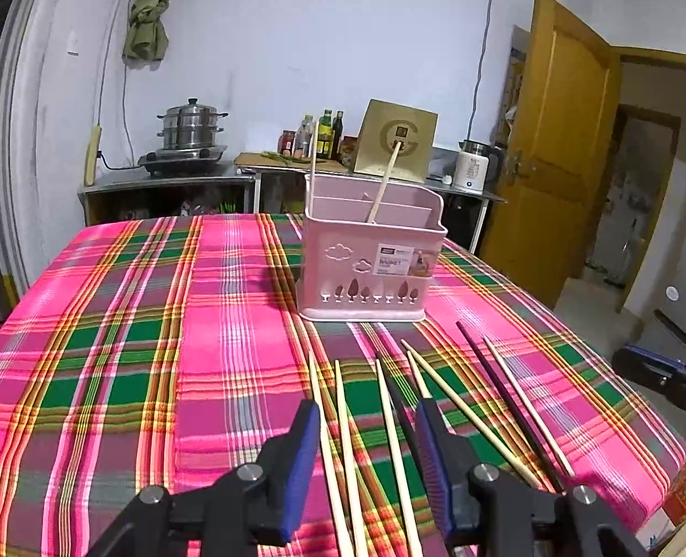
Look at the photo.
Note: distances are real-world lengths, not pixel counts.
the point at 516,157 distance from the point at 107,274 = 1.68m
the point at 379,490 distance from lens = 0.18m
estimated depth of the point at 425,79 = 1.55m
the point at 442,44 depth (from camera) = 1.46m
